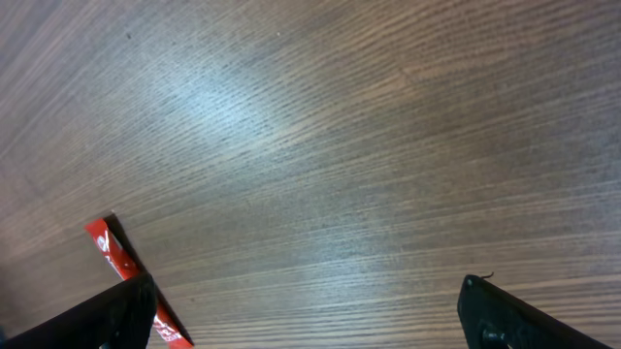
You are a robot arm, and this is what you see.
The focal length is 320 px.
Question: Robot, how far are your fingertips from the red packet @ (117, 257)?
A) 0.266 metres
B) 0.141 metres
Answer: A

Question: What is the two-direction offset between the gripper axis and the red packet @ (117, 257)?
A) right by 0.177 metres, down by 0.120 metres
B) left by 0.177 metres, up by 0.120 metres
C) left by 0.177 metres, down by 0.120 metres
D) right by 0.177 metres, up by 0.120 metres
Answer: C

